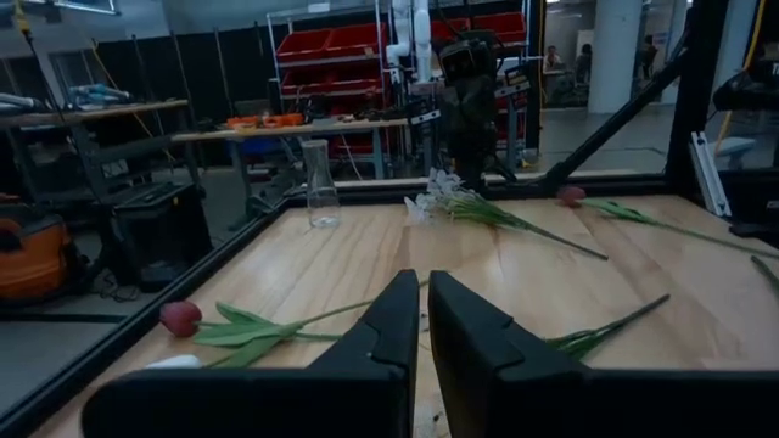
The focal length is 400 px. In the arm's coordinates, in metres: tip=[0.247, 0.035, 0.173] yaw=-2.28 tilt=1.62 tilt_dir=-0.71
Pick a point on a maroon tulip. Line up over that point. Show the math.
Maroon tulip: at (179, 314)
Spot straight below the gripper: below the image
Error right in the image ≈ -0.247 m
Error up in the image ≈ 0.260 m
Image right, in the arm's axes = (cos(yaw), sin(yaw)) = (cos(-2.28), sin(-2.28)) = (-0.651, -0.759)
Image up, in the arm's axes = (-sin(yaw), cos(yaw)) = (0.759, -0.651)
Move = error right · image right + error up · image up = -0.247 · (-0.651, -0.759) + 0.260 · (0.759, -0.651) = (0.358, 0.018) m
Goal = tip + move = (0.247, 0.035) + (0.358, 0.018) = (0.605, 0.053) m
Length of the move = √(0.358² + 0.018²) = 0.358 m
Lined up already (within 0.02 m)? 0.358 ≥ 0.02, so no
